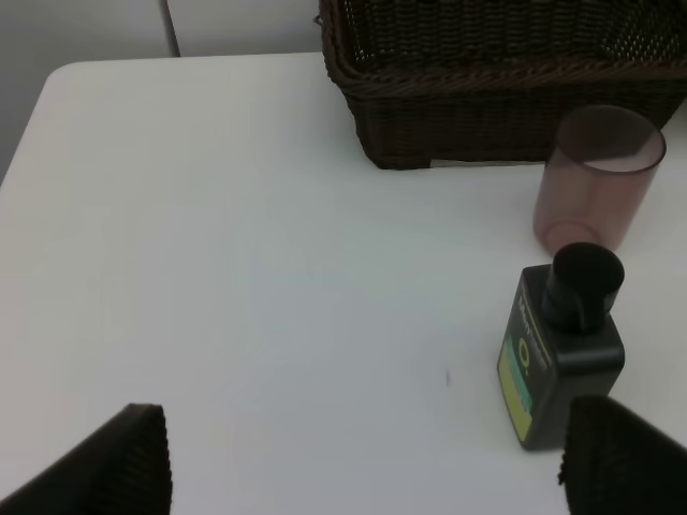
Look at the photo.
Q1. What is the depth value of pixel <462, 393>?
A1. 41.1 centimeters

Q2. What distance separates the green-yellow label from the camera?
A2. 36.8 centimeters

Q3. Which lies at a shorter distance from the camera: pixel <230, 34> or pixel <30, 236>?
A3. Pixel <30, 236>

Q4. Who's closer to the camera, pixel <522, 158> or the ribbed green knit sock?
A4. I can't spot any ribbed green knit sock.

